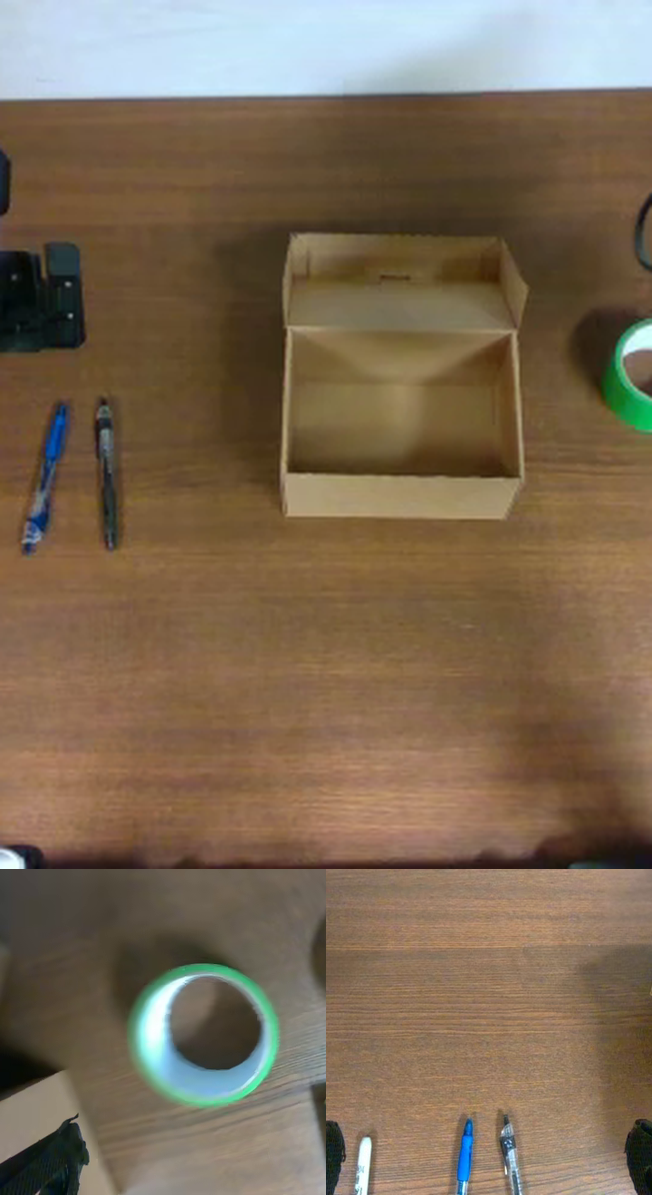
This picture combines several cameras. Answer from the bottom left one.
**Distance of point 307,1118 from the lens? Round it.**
About 22 cm from the camera.

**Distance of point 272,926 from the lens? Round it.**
About 20 cm from the camera.

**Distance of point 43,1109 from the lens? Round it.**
About 27 cm from the camera.

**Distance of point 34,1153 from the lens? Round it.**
About 8 cm from the camera.

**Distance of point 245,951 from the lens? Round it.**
About 21 cm from the camera.

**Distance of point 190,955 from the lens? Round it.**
About 23 cm from the camera.

